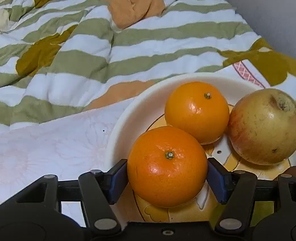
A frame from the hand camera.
The white cloth at (26, 144) is at a depth of 0.209m.
The depth of the yellow apple at (264, 127) is 0.149m.
From the lens, the cream plate at (122, 127) is about 0.178m away.
Out of the big orange at (167, 167) and the spot at (162, 10), the one further from the camera is the spot at (162, 10).
The spot at (121, 2) is at a depth of 0.629m.
The camera sees the spot at (151, 2) at a depth of 0.661m.
As for the spot at (199, 97) and the spot at (46, 85), the farther away is the spot at (46, 85).
Of the spot at (1, 96) and the spot at (187, 203), nearest the camera position is the spot at (187, 203).
